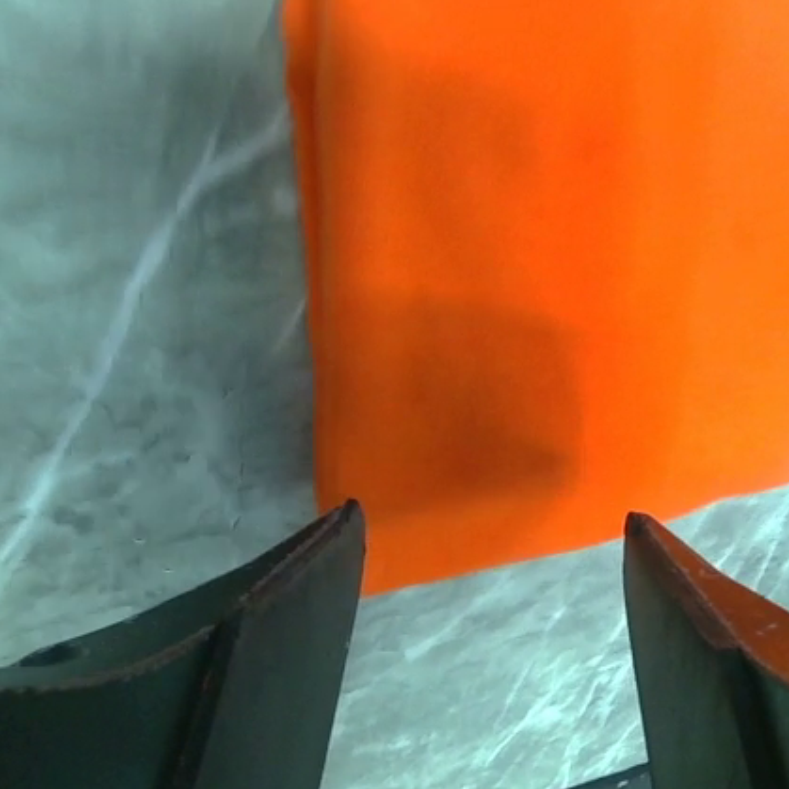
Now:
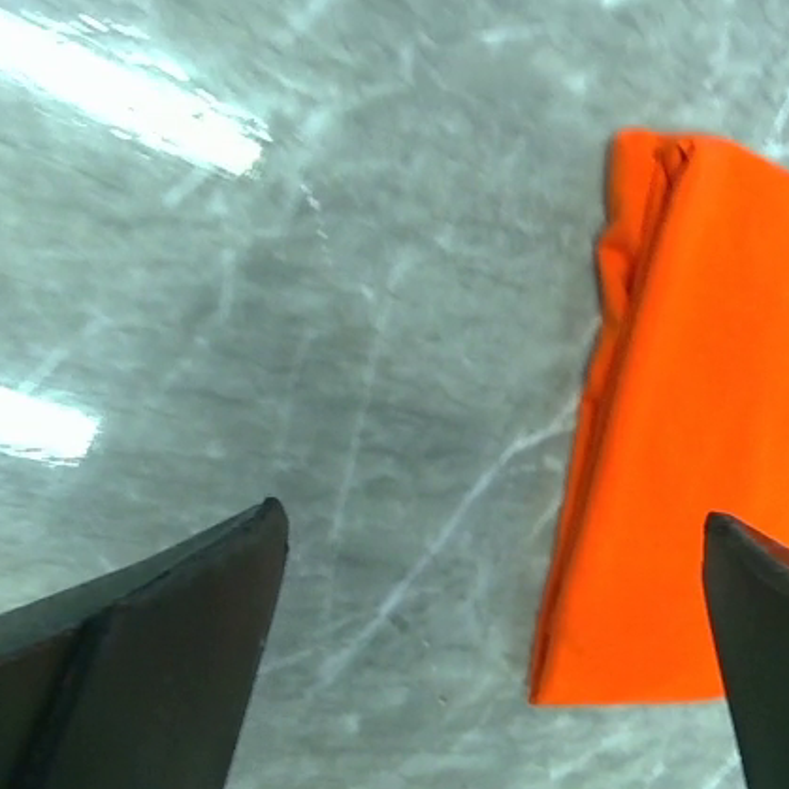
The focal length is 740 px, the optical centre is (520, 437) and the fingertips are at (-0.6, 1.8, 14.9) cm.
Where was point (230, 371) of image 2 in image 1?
out of view
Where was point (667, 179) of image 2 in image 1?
out of view
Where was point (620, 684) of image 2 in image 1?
[475, 548]
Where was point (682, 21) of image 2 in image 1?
out of view
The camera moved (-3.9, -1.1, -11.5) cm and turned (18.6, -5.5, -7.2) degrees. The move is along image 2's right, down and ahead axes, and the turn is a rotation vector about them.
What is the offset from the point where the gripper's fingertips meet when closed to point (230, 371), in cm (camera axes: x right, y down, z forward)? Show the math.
In image 1: out of view, so can't triangulate
Depth by eye ≈ 21.9 cm
Right of the camera = (x − centre x) × depth ÷ focal length = (230 − 520) × 21.9 ÷ 740 = -8.6 cm
Down from the camera = (y − centre y) × depth ÷ focal length = (371 − 437) × 21.9 ÷ 740 = -2.0 cm
Offset = (right, down, depth) − fingertips = (-8.6, -2.0, 21.9) − (-0.6, 1.8, 14.9) = (-8.0, -3.8, 7.0) cm
Between the fingers? no
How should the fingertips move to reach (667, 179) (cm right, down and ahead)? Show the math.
In image 1: out of view, so can't triangulate
Depth by eye ≈ 24.3 cm
Right of the camera = (x − centre x) × depth ÷ focal length = (667 − 520) × 24.3 ÷ 740 = 4.8 cm
Down from the camera = (y − centre y) × depth ÷ focal length = (179 − 437) × 24.3 ÷ 740 = -8.5 cm
Offset = (right, down, depth) − fingertips = (4.8, -8.5, 24.3) − (-0.6, 1.8, 14.9) = (5.4, -10.3, 9.4) cm
Between the fingers? no
